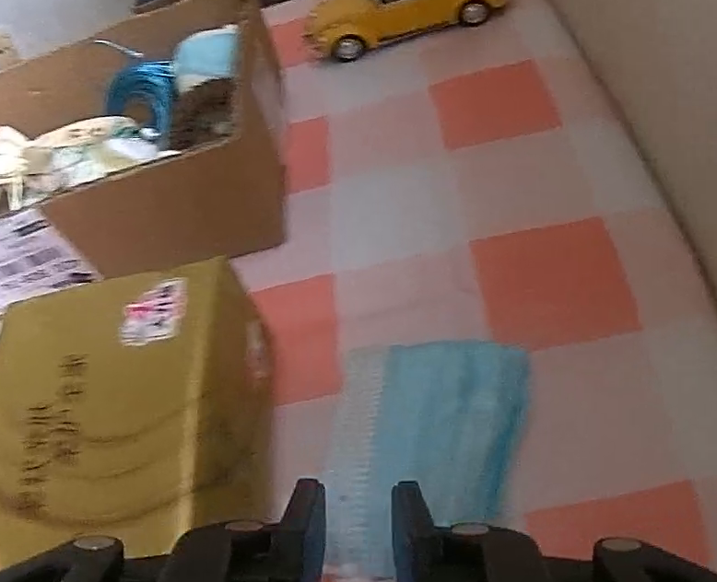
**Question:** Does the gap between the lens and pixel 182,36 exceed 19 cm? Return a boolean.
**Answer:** True

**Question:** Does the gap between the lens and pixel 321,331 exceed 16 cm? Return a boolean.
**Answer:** True

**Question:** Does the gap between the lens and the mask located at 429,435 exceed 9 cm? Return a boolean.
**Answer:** True

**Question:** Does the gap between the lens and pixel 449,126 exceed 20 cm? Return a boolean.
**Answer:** True

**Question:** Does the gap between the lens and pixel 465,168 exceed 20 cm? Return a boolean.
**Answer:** True

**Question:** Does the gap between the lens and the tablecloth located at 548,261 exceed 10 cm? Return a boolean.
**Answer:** True

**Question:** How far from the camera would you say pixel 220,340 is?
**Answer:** Approximately 20.6 cm.

